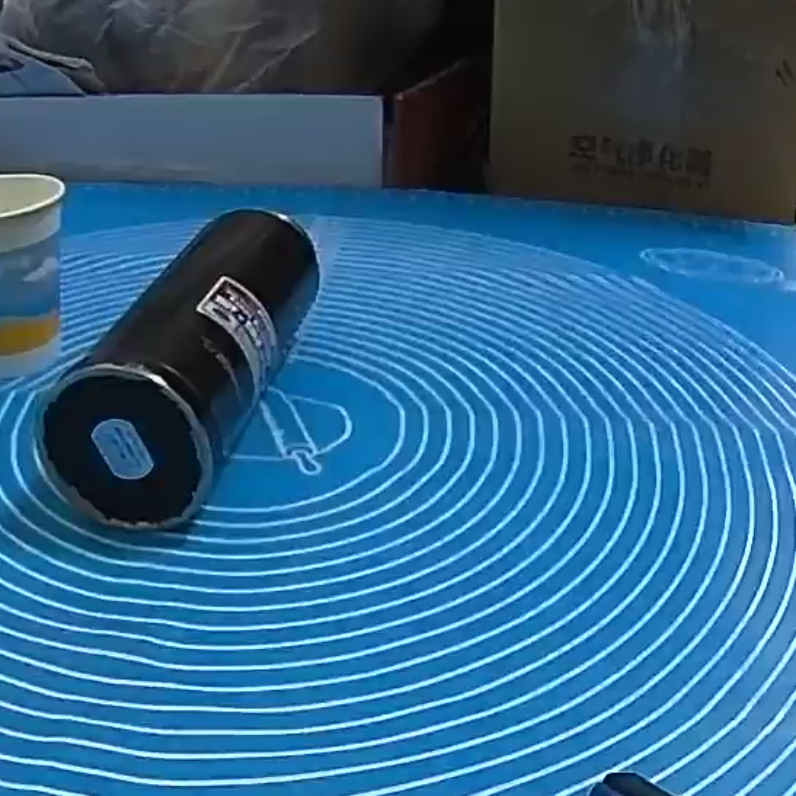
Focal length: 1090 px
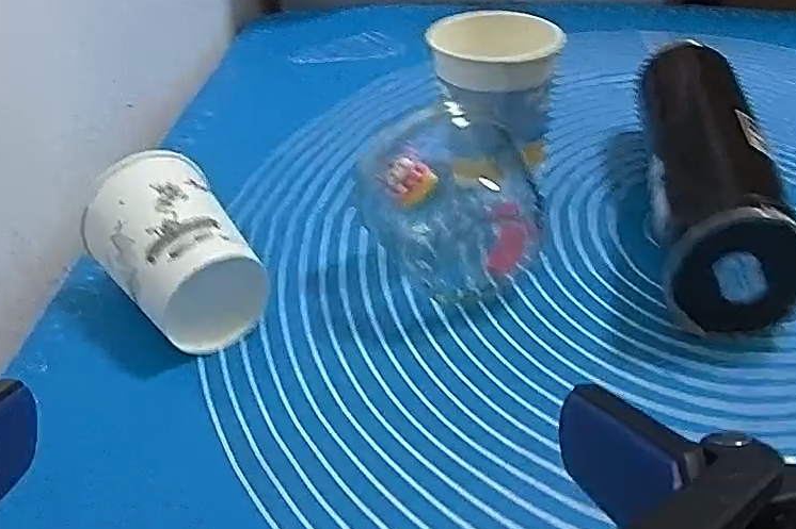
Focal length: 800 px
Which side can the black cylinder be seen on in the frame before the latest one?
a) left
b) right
a
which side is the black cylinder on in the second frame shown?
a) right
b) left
a
